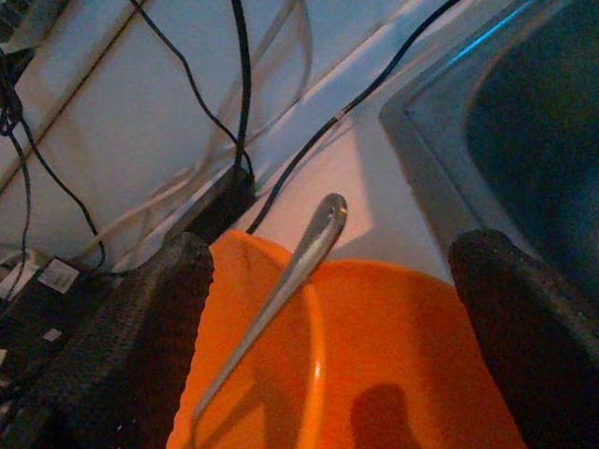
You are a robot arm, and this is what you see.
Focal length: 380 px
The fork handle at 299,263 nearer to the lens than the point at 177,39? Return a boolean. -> True
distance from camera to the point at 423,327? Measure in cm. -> Approx. 14.9 centimeters.
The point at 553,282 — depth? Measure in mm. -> Approx. 67 millimeters.
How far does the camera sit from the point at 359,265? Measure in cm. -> Approx. 19.2 centimeters.
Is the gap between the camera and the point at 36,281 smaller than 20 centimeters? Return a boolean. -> False
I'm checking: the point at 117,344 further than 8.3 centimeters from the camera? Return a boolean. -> False
